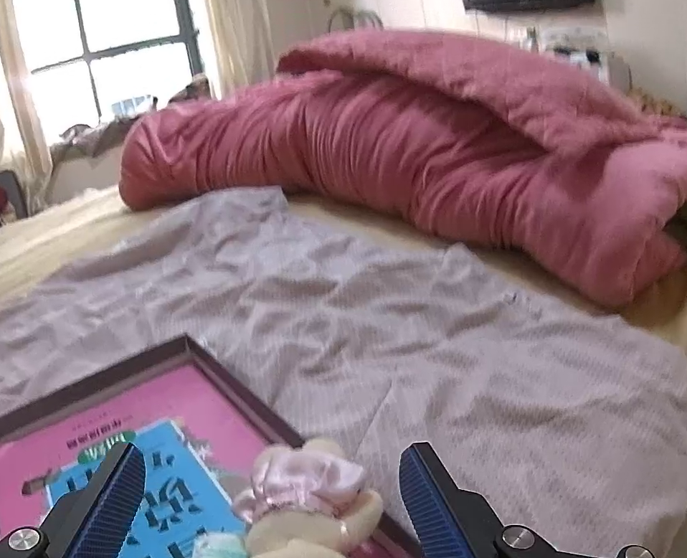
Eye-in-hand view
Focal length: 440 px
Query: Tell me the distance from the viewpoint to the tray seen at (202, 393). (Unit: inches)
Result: Approximately 13.3 in
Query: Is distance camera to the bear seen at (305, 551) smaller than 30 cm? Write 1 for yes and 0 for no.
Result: 1
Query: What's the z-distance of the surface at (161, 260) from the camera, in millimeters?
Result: Approximately 662 mm
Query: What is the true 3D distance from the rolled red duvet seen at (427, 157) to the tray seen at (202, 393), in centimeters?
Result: Approximately 41.9 cm
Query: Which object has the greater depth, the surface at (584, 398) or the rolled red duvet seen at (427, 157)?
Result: The rolled red duvet seen at (427, 157)
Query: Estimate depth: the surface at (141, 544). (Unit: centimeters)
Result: Approximately 20.6 cm
